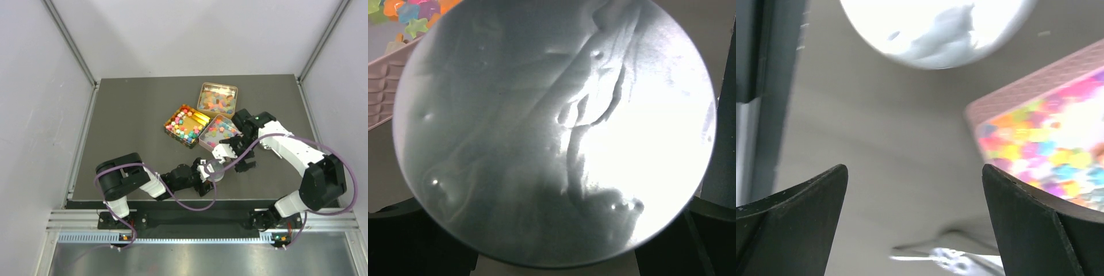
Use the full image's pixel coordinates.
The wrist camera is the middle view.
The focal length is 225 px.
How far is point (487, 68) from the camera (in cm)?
6.2
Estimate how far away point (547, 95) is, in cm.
6.0
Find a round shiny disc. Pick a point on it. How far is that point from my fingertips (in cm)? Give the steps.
Where the fingertips would meet: pixel (556, 167), depth ~ 14.9 cm
Round shiny disc: pixel (552, 131), depth ~ 5.8 cm
Ahead = object depth - fingertip depth = 5.8 - 14.9 = -9.1 cm
Right of the fingertips ~ -0.2 cm
Down from the fingertips ~ -2.1 cm
Straight-line distance = sqrt(ahead**2 + right**2 + down**2) = sqrt((-9.1)**2 + (-0.2)**2 + (-2.1)**2) = 9.3 cm
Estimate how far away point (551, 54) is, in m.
0.06
